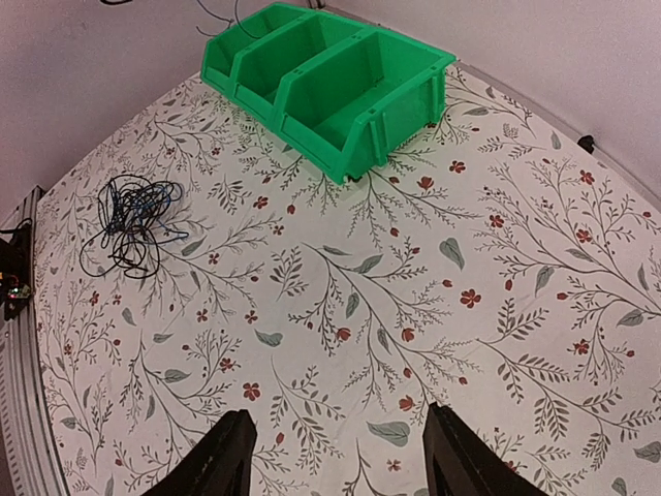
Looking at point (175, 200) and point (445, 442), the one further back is point (175, 200).
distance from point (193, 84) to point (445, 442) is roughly 66.0cm
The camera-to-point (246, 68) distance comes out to 42.6cm.
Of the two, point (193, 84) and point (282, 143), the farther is point (193, 84).
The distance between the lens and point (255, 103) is 40.6cm.
